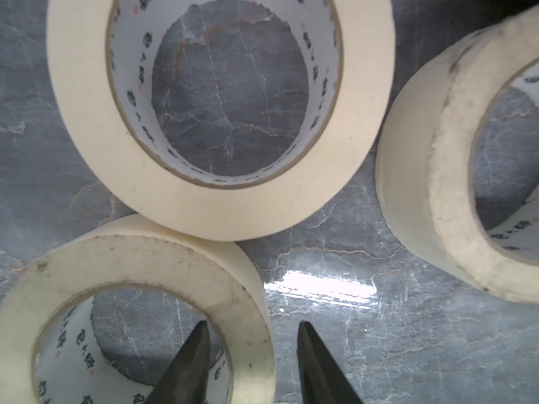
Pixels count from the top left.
Q1. To sit in the horizontal centre of the image, should the top roll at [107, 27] move right or left?
A1. Right.

Q2. Getting the roll beneath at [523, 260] to the top roll means moving it which way on screen, right or left?
A2. Left.

Q3. Is 7 centimeters of forward travel enough to carry the fingertips beyond the point where they line up with the top roll? True or false?
A3. True.

Q4. Which vertical direction in image space decreases the gripper's distance from the top roll?
A4. Up.

